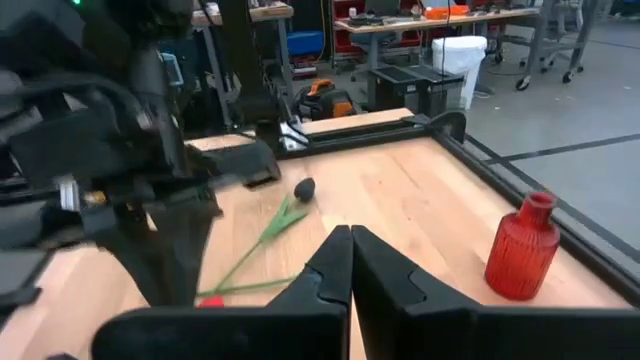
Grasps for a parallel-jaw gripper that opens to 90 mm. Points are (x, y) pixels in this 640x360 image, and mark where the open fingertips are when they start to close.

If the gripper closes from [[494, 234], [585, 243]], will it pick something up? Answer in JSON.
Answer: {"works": false, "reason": "slips"}

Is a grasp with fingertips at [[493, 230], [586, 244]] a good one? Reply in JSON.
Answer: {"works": false, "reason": "slips"}

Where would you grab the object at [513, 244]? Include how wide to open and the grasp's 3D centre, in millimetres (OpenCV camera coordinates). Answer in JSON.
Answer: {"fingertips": [[492, 219], [579, 230]], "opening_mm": 81, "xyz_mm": [224, 46, 339]}

